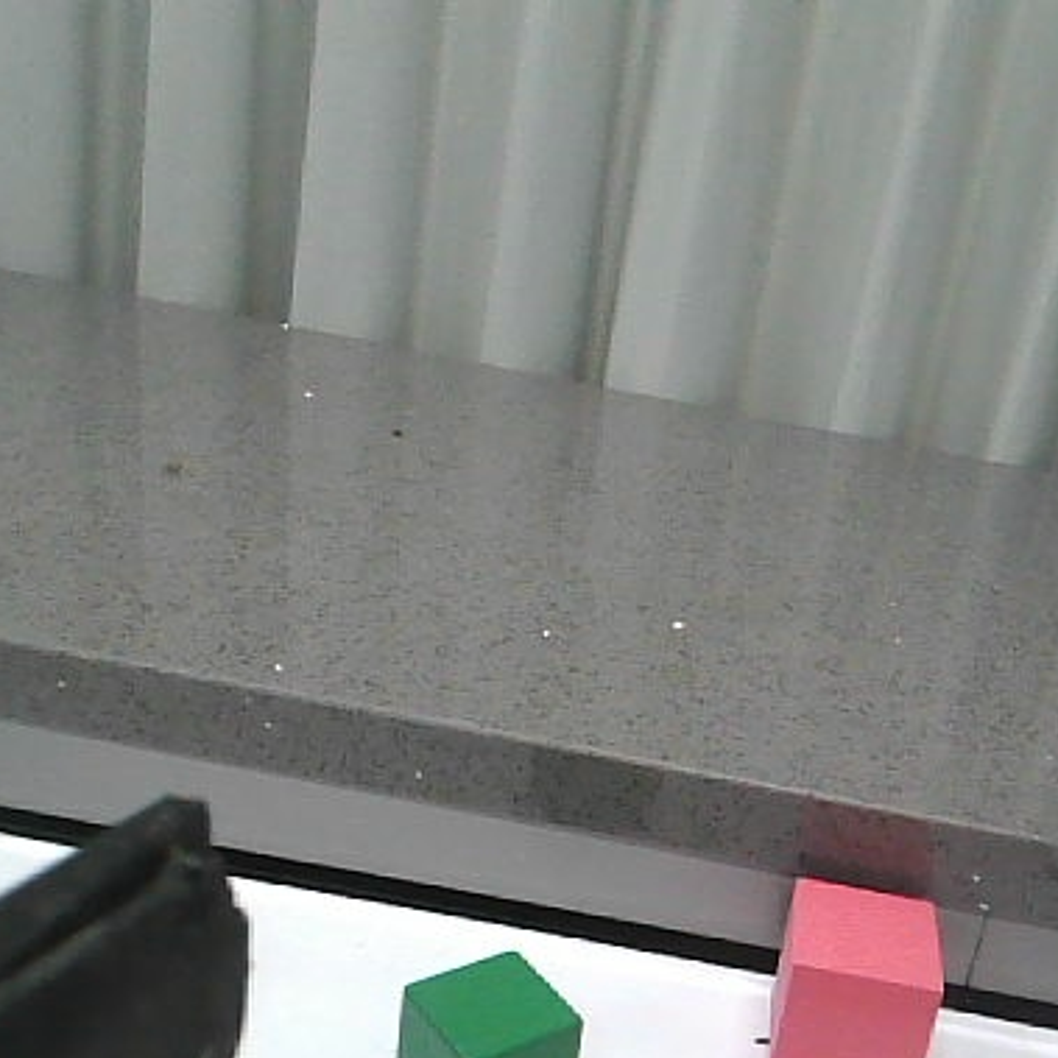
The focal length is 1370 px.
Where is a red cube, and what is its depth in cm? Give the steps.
Position in the image: (858, 984)
Edge pixels: (777, 978), (936, 1009)
Apparent span = √((936 − 777)² + (1009 − 978)²) = 162 px
Actual span ≈ 6.2 cm
Depth = focal length × actual span ÷ apparent span = 1370 × 6.2 ÷ 162 = 52.4 cm
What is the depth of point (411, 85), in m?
1.132
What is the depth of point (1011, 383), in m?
1.151
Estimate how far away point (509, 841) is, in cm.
60.5
